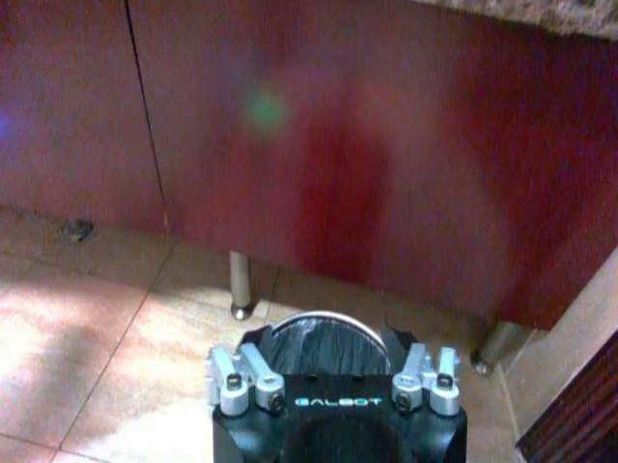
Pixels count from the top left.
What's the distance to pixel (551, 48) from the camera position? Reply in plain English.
Approximately 0.368 m.
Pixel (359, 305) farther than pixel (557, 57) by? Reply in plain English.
Just about 0.442 m.
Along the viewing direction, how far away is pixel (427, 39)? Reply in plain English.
About 0.382 m.
